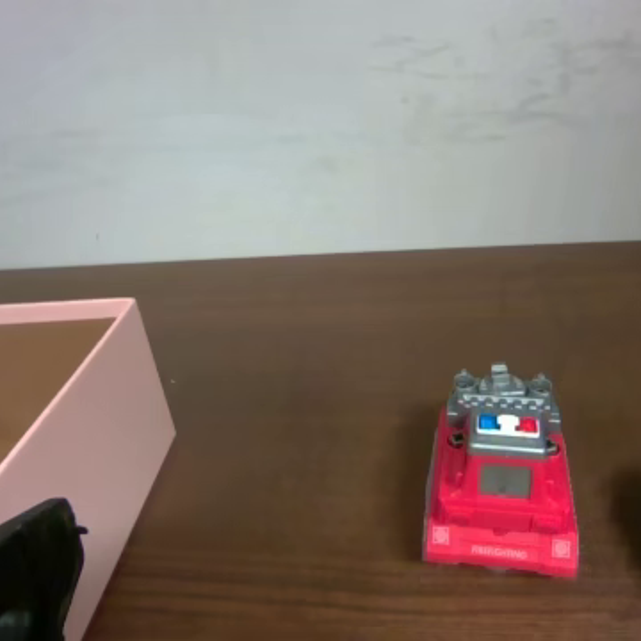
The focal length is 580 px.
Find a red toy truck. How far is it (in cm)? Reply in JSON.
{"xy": [499, 524], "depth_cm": 25.3}
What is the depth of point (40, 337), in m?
0.35
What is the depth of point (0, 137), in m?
0.60
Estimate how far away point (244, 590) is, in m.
0.28
